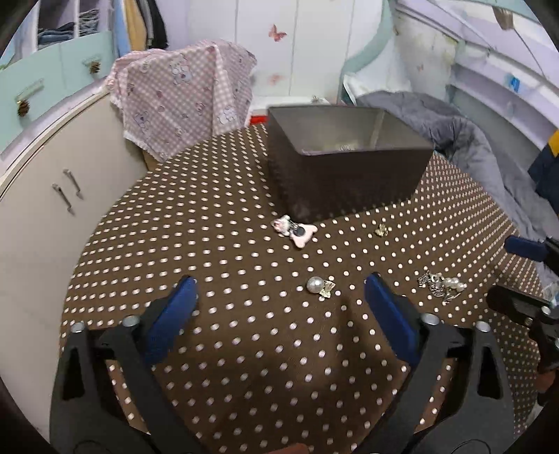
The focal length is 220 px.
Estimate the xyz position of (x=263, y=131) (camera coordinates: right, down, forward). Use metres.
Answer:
(-0.025, -0.122, 0.294)

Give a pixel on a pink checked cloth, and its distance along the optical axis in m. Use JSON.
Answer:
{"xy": [182, 94], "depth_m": 0.690}

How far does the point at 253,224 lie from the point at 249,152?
0.372ft

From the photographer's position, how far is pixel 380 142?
0.771ft

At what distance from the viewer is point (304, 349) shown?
0.362 ft

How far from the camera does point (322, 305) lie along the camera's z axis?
130 mm

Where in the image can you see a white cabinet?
[42,196]

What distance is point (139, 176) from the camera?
881mm

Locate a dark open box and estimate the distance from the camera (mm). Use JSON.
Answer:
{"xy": [346, 164], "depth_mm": 142}

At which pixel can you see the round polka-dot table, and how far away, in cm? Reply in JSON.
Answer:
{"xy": [217, 244], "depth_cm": 16.0}

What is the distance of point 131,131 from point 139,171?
0.724 ft

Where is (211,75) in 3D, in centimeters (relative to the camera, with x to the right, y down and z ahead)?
(-25.8, -52.7, 65.6)

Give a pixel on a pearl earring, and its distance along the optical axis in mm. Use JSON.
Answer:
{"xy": [320, 286], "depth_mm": 133}

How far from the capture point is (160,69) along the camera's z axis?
0.597m

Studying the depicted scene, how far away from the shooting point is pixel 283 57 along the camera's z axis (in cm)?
120.6

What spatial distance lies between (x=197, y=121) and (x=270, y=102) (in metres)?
0.701

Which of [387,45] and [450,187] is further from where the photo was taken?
[387,45]

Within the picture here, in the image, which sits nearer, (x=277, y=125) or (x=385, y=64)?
(x=277, y=125)

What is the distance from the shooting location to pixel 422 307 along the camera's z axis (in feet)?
0.410

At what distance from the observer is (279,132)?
15.7cm

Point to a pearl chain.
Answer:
(442, 286)

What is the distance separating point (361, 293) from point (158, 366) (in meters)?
0.144

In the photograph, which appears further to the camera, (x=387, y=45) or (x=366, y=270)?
(x=387, y=45)
